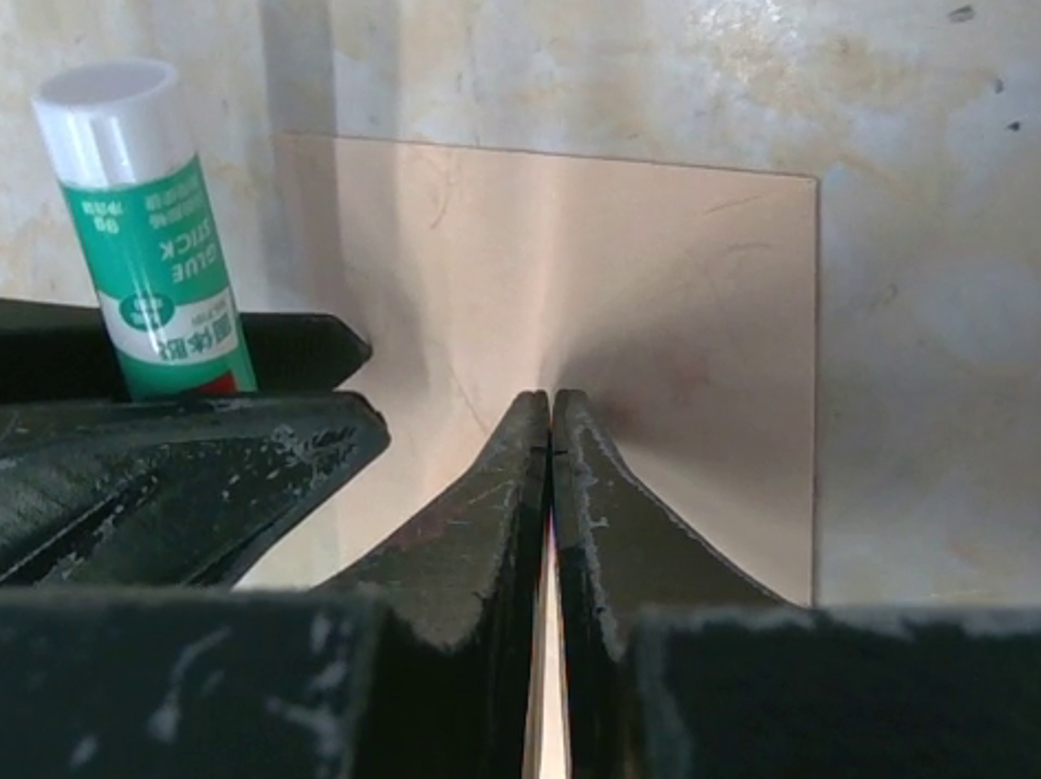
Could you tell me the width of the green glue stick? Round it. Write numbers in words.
two centimetres
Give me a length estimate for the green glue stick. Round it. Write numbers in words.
five centimetres
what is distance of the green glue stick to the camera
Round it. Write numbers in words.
thirteen centimetres
